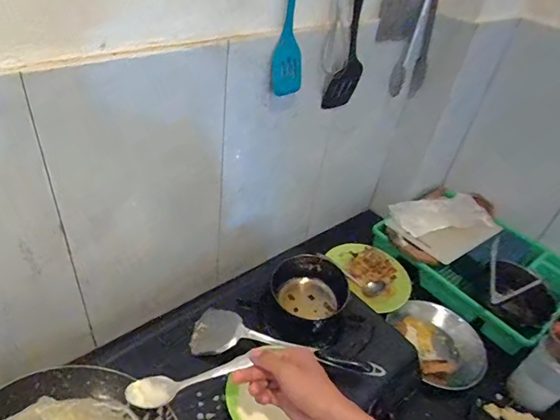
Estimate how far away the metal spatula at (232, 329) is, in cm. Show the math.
Edge pixels: (190, 347), (385, 371)
Real size across the line of sight: about 35.6 cm
Size in pixels = sqrt((385 - 190)^2 + (371 - 347)^2) = 196 px
Focal length: about 410 px
Depth = focal length * real size / size in pixels = 410 * 35.6 / 196 = 74.5 cm
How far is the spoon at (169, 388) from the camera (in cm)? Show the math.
Edge pixels: (124, 397), (251, 366)
Real size across the line of sight: about 16.0 cm
Size in pixels = sqrt((251 - 124)^2 + (397 - 366)^2) = 131 px
Depth = focal length * real size / size in pixels = 410 * 16.0 / 131 = 50.1 cm
